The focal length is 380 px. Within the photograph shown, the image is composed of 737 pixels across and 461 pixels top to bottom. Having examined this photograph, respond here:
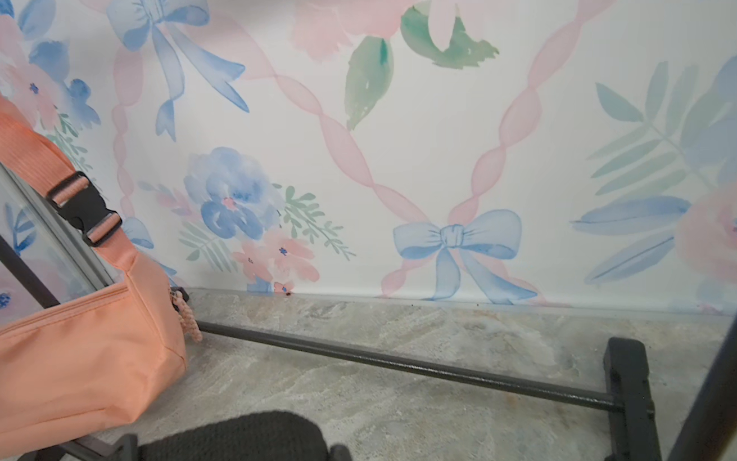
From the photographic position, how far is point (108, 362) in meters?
0.393

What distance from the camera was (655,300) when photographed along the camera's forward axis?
429 millimetres

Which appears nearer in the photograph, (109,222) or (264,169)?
(109,222)

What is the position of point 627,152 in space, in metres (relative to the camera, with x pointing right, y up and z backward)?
(0.229, 0.064, -0.364)

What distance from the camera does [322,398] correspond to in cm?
40.6

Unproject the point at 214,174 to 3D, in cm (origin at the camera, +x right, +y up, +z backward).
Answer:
(-21.5, 7.1, -50.7)

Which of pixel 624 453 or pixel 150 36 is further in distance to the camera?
pixel 150 36

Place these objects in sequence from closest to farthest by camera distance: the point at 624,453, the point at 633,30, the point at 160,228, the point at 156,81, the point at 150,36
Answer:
the point at 624,453
the point at 633,30
the point at 150,36
the point at 156,81
the point at 160,228

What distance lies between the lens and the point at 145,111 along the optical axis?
48.1 cm

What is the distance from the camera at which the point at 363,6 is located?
0.359 meters

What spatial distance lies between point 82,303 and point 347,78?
1.271ft

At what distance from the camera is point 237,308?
555mm

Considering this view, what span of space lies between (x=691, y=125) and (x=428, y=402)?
320 mm

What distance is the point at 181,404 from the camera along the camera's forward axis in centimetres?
43.3

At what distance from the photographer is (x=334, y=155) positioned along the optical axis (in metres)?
0.446

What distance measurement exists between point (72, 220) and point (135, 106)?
0.195m

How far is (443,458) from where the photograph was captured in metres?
0.336

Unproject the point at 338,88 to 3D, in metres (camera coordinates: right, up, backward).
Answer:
(-0.034, 0.138, -0.404)

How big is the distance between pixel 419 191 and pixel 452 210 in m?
0.043

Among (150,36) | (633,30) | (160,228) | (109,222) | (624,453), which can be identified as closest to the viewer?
(624,453)

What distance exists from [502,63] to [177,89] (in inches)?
14.49

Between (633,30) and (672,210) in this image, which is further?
(672,210)

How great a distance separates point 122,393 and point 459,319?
394 millimetres
